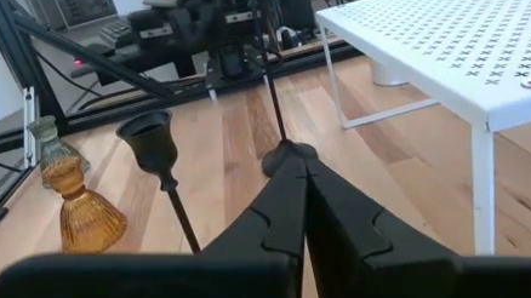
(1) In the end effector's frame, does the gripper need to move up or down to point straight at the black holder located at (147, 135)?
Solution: Down.
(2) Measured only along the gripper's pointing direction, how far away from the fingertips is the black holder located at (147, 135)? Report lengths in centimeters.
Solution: 10 cm.
